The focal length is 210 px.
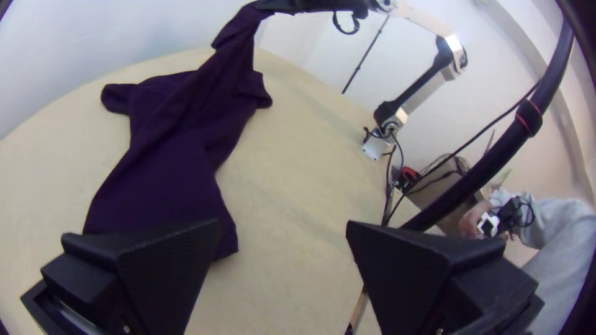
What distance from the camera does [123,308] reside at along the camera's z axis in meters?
0.04

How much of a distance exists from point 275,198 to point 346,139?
31.8 centimetres

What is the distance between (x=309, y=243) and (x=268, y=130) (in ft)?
0.85

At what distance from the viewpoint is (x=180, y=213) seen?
26.1 centimetres

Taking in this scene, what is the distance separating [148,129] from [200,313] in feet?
0.92

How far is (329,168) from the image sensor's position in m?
0.46

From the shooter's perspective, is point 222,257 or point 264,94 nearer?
point 222,257

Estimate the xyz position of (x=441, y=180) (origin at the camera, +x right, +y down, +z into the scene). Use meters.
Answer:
(0.728, 0.042, 0.791)

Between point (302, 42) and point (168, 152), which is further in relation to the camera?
point (302, 42)

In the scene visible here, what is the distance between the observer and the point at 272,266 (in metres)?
0.27

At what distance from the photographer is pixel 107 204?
219 mm

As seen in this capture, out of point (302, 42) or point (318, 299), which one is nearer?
point (318, 299)

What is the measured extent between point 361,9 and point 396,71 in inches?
65.06

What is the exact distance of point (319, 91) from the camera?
0.73m

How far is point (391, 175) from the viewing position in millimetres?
530

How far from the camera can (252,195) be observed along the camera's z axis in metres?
0.34

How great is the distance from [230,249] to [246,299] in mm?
70

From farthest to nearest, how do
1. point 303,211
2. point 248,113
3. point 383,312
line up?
point 248,113 > point 303,211 > point 383,312

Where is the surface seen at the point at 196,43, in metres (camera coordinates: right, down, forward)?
(-0.364, -0.542, 0.732)

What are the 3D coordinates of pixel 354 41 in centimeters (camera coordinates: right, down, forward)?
(65.2, -118.4, 160.6)

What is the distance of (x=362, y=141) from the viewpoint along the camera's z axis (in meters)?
0.60

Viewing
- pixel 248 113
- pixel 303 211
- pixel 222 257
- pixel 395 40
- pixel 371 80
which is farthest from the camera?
pixel 371 80

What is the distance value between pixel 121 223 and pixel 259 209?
8.19 inches
